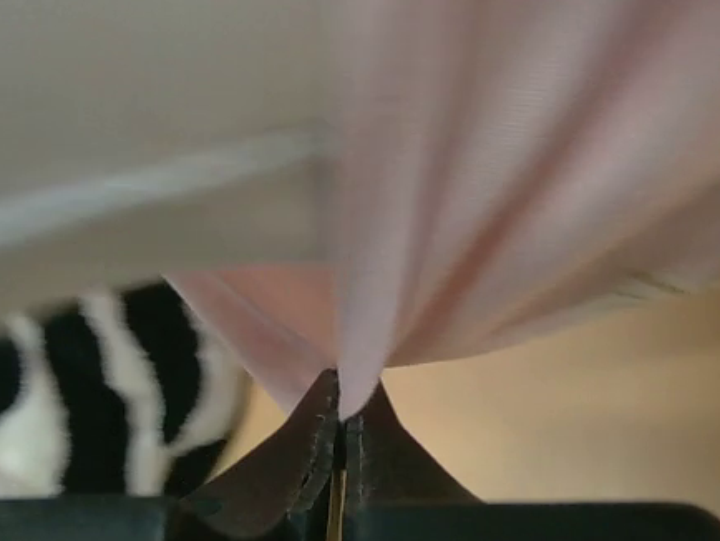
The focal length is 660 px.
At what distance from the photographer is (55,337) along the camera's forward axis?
359mm

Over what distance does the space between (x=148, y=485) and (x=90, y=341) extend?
86 mm

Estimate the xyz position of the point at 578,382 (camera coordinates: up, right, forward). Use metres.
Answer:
(-0.039, 0.077, 0.227)

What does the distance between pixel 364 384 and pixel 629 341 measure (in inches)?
5.04

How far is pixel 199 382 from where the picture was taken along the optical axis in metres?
0.372

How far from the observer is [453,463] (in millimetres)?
252

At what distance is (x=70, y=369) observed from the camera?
0.357 metres

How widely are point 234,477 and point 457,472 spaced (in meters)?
0.178

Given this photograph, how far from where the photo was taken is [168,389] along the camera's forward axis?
368 mm

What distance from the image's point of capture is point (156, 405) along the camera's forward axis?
0.367 m

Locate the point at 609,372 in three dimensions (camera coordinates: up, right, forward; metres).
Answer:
(-0.035, 0.085, 0.220)

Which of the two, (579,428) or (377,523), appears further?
(579,428)

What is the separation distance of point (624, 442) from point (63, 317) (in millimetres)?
295

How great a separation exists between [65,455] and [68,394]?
0.107 ft

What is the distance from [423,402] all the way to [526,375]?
0.169 ft

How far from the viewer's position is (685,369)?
19.9 centimetres

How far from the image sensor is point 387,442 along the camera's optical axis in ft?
0.323

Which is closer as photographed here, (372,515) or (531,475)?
(372,515)

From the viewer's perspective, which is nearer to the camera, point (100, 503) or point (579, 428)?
point (100, 503)

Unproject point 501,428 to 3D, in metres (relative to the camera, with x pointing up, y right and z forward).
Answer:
(-0.059, 0.053, 0.242)

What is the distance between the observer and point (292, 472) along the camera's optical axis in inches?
3.42
